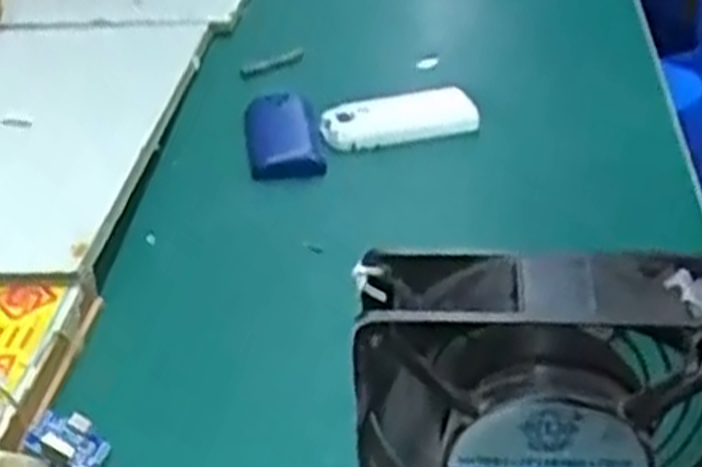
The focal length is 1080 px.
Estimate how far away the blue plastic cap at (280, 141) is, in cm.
66.2
